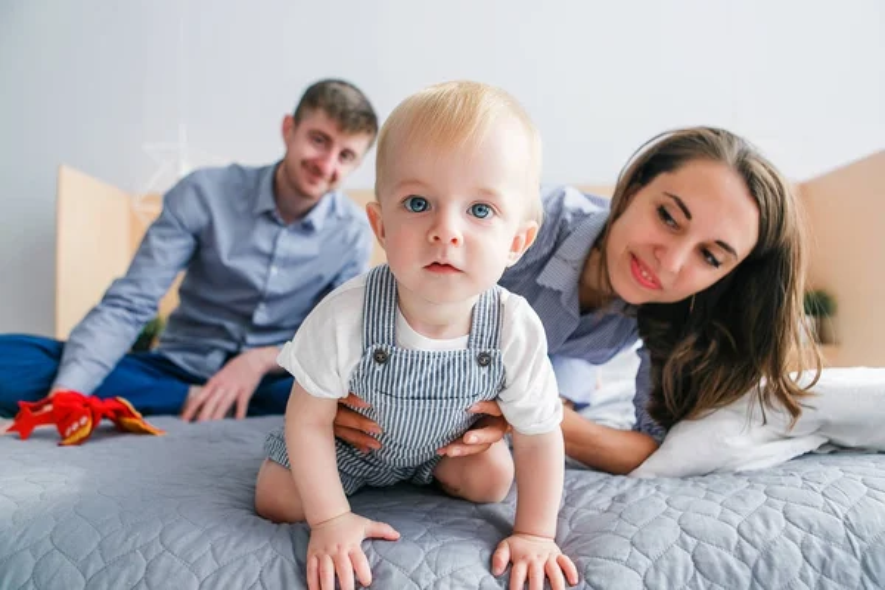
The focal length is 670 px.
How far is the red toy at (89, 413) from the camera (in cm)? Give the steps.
Endpoints: (6, 432), (164, 432)
True size ≈ 26.0 cm
Size in the image = 164 - 6 = 158 px
Depth = focal length · true size / size in the image = 670 · 26.0 / 158 = 110.3 cm
